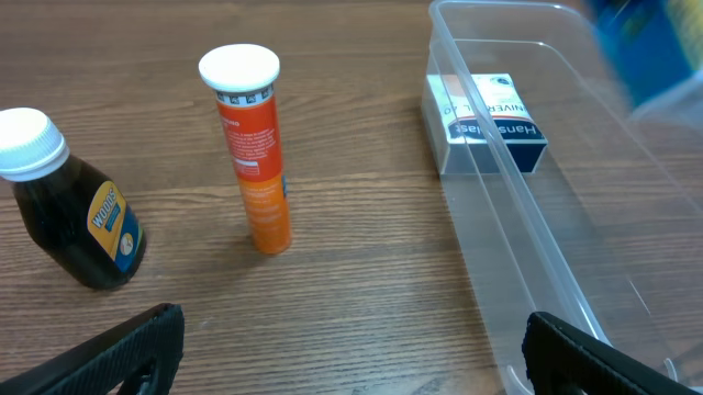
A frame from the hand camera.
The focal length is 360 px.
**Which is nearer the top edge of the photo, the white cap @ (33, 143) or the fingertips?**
The white cap @ (33, 143)

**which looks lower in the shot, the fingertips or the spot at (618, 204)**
The fingertips

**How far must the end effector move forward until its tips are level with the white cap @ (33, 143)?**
80 mm

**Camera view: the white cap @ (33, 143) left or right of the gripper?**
Left

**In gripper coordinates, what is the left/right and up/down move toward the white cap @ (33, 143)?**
140 mm to the left; 26 mm up

